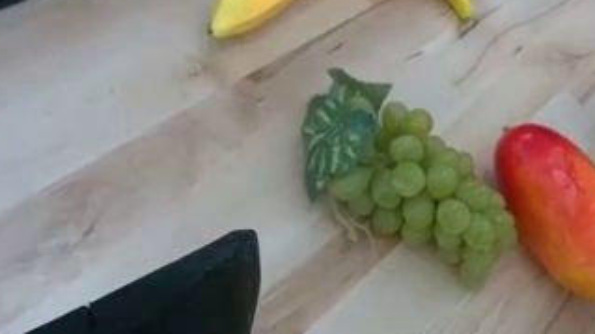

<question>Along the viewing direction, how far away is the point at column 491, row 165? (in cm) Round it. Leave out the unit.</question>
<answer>39</answer>
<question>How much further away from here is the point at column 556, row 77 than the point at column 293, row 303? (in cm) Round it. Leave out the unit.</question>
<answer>12</answer>
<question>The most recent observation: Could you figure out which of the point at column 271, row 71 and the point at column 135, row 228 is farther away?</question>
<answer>point at column 271, row 71</answer>
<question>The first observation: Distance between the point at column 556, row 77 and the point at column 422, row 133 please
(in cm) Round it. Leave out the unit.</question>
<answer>18</answer>
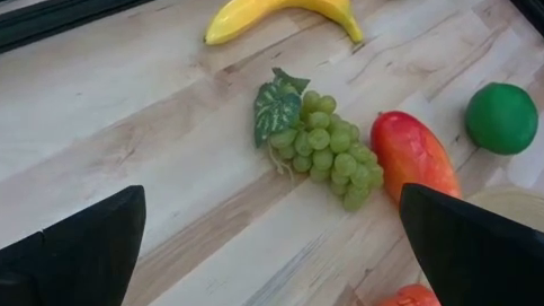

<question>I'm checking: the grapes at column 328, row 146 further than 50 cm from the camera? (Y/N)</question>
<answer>N</answer>
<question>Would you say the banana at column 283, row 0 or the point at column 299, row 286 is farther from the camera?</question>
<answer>banana at column 283, row 0</answer>
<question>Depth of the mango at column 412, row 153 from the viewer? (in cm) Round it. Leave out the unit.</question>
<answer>34</answer>
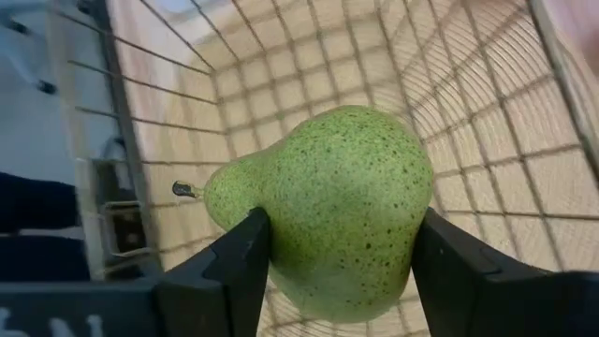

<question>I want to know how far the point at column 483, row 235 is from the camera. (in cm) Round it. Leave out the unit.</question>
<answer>23</answer>
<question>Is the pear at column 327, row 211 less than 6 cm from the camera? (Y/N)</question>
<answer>N</answer>
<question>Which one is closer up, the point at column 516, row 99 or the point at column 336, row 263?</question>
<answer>point at column 336, row 263</answer>
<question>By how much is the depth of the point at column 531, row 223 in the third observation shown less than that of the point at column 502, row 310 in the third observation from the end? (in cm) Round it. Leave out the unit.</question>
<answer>12</answer>
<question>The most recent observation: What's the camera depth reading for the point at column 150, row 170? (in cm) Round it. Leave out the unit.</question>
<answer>29</answer>
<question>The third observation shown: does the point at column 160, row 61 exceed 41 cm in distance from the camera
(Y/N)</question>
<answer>N</answer>
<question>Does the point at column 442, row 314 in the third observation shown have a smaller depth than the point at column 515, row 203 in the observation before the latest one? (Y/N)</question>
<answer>Y</answer>
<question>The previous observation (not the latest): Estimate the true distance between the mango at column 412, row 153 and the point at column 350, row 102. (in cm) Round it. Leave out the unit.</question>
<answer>9</answer>
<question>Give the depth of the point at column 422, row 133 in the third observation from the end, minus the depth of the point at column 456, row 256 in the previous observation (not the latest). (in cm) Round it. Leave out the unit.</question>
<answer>24</answer>
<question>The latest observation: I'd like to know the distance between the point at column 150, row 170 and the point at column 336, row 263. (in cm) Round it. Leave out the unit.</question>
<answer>25</answer>
